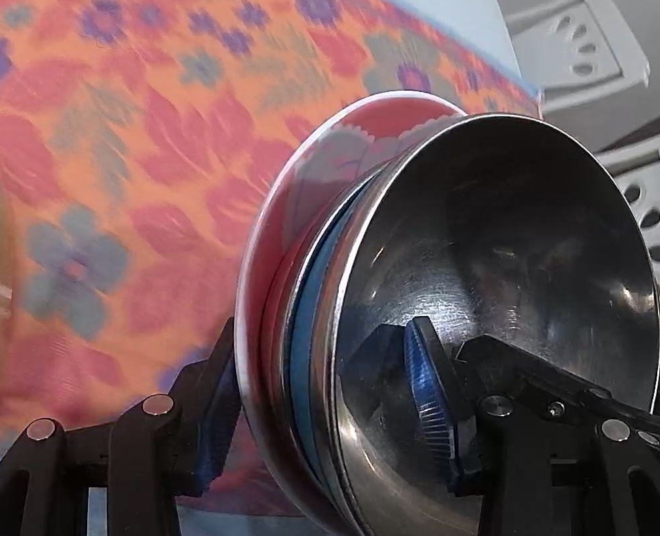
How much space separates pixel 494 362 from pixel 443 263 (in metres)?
0.05

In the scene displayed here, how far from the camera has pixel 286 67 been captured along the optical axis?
0.28 meters

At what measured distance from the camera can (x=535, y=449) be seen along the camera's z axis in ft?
0.21

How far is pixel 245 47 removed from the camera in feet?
0.87

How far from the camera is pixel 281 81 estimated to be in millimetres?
273

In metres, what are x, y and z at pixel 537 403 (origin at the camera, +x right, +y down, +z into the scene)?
(0.064, 0.043, 0.110)

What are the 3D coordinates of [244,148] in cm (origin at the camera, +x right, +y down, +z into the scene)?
(-5.4, -7.4, 24.5)

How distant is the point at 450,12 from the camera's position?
46.4 centimetres

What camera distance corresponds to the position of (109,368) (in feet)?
0.57

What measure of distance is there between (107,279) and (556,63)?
917 millimetres

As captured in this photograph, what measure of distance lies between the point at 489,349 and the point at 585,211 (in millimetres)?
69

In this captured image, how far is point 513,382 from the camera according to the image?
0.12 meters

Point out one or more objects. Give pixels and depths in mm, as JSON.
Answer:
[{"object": "shiny steel bowl", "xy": [500, 284], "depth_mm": 162}]

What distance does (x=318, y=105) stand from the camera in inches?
11.22

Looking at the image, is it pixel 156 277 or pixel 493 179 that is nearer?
pixel 493 179

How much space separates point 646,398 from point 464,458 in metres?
0.13

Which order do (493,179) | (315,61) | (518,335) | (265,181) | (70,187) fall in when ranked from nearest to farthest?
(493,179) < (518,335) < (70,187) < (265,181) < (315,61)

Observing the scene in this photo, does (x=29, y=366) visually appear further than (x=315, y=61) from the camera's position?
No
